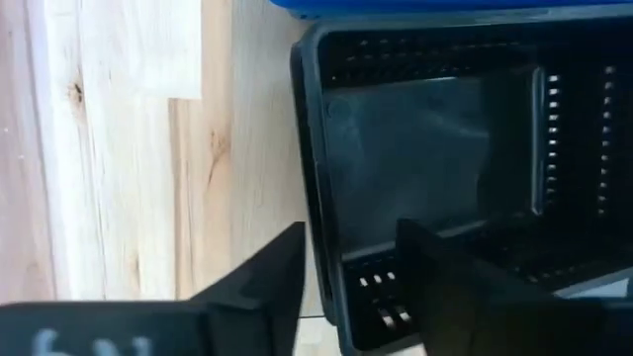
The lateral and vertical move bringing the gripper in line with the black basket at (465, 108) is 7.7 centimetres right and 2.8 centimetres up.
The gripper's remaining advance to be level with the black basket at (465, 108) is 9.8 centimetres.
